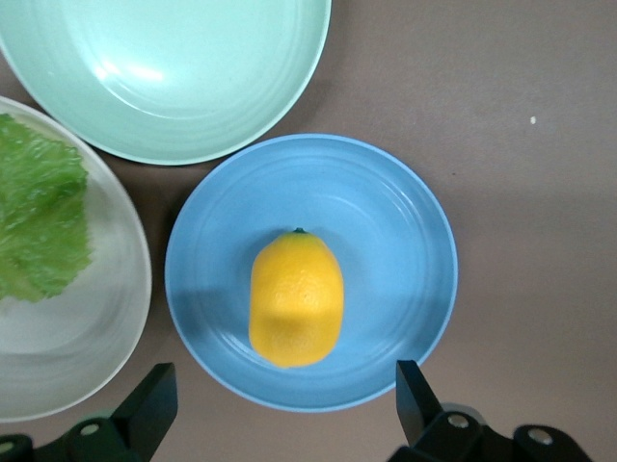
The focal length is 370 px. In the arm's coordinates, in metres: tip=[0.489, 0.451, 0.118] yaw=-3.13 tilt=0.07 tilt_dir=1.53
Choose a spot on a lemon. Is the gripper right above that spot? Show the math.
Lemon: pixel (296, 276)
Where the gripper would land: (291, 319)
Gap right in the image ≈ 0.003 m
Gap up in the image ≈ 0.023 m
Image right, in the arm's axes = (cos(yaw), sin(yaw)) = (cos(-3.13), sin(-3.13)) = (-1.000, -0.012)
Image up, in the arm's axes = (-sin(yaw), cos(yaw)) = (0.012, -1.000)
Move = gap right · image right + gap up · image up = 0.003 · (-1.000, -0.012) + 0.023 · (0.012, -1.000) = (-0.003, -0.023) m
Goal = tip + move = (0.489, 0.451) + (-0.003, -0.023) = (0.486, 0.428) m
Length of the move = √((-0.003)² + (-0.023)²) = 0.023 m
Lined up (within 0.02 m)? 0.023 ≥ 0.02, so no
